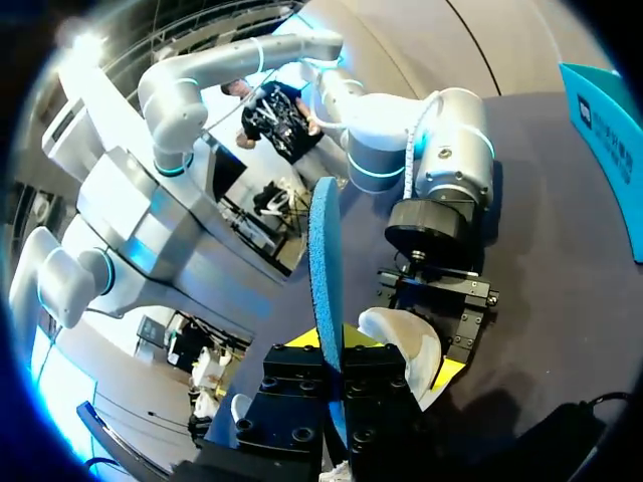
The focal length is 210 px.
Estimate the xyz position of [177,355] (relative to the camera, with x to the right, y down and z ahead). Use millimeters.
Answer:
(-1746, 1203, 1611)

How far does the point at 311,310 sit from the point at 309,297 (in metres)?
0.027

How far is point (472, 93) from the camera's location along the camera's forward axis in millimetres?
199

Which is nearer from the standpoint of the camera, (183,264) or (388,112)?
(388,112)

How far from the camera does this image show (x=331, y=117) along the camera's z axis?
1.215ft

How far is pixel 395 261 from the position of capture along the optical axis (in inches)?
12.30

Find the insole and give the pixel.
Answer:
(324,251)

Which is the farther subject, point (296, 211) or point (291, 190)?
point (296, 211)

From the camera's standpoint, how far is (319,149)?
1465 millimetres

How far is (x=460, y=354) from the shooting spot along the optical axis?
0.453ft

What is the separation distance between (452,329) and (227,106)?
3.107 metres

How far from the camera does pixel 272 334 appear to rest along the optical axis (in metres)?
0.388

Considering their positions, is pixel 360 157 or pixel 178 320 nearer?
pixel 360 157

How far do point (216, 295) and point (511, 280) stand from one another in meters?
0.774

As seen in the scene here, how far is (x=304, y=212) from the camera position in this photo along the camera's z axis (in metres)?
2.586

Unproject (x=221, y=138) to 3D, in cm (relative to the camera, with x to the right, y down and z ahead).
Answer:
(-144.0, -137.4, 213.0)

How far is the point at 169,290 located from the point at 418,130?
2.501 ft

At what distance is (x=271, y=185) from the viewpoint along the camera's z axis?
7.722 ft
